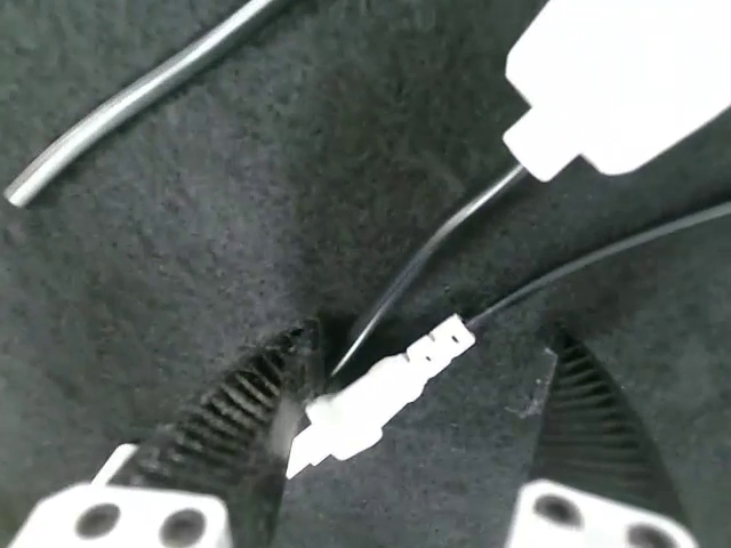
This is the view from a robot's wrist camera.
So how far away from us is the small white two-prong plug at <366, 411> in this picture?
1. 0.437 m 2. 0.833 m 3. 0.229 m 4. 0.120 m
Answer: 4
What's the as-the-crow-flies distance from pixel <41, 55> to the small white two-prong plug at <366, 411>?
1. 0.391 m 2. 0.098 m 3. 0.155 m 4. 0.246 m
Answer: 2
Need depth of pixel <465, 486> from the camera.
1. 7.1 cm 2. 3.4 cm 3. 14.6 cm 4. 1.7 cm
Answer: 3
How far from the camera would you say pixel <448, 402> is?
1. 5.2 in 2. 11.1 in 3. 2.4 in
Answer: 1
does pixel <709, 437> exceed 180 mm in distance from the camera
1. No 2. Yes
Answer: 1
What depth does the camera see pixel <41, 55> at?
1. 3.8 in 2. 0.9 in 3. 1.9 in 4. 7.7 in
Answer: 1
